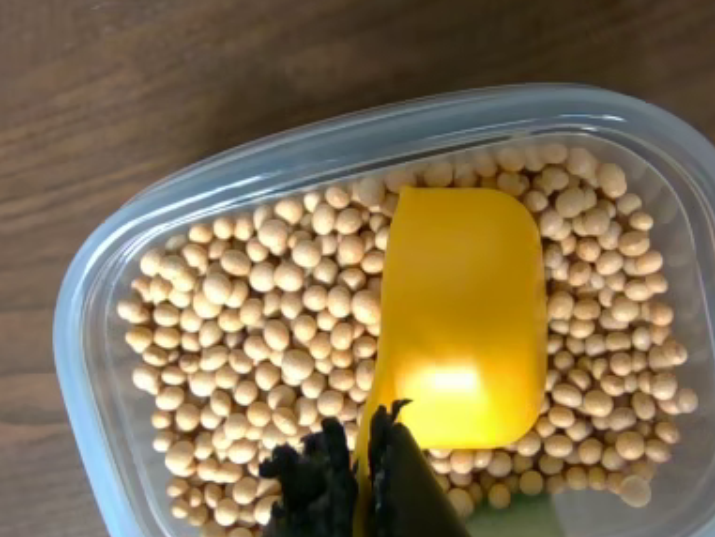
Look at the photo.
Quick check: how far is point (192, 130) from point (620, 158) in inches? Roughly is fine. 5 inches.
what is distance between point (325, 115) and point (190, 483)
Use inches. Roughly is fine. 5 inches.
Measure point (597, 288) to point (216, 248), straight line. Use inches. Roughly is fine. 4 inches.
